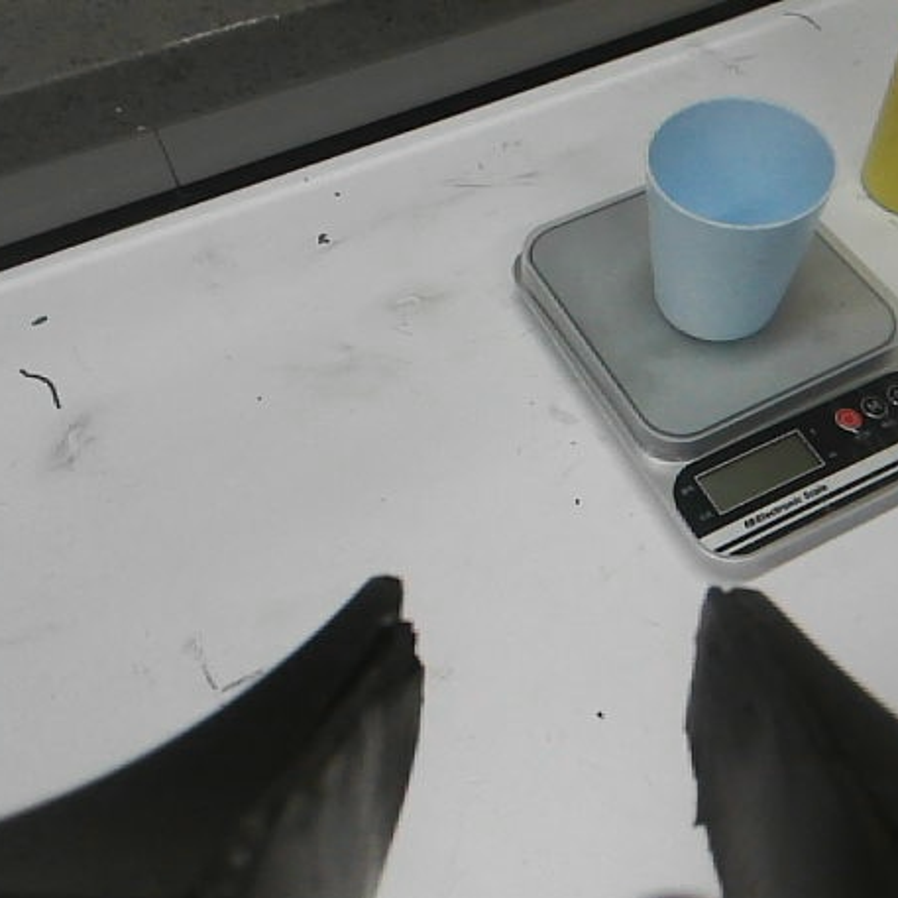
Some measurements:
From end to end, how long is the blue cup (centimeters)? 9.9 cm.
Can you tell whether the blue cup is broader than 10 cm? Nope.
